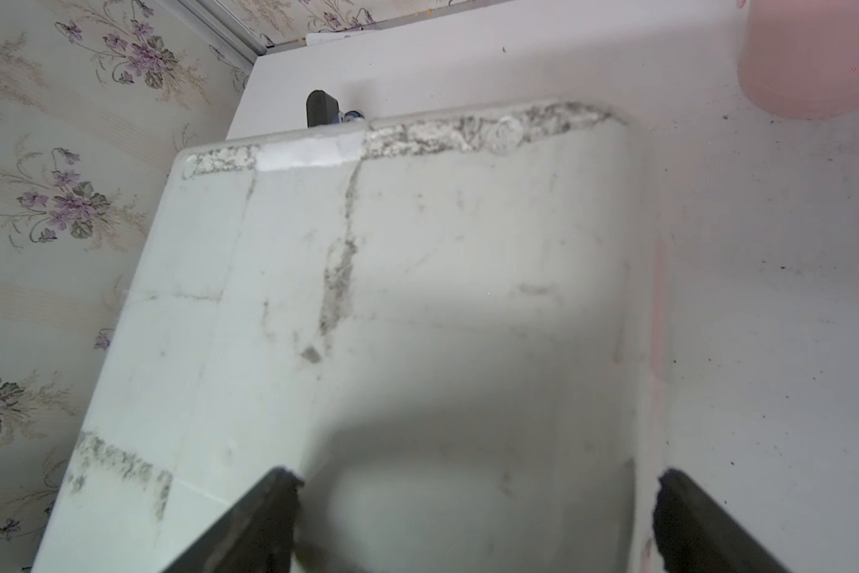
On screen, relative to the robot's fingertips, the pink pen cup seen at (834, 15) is higher.
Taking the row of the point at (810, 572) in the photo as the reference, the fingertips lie above it.
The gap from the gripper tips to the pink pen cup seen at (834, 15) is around 0.289 meters.
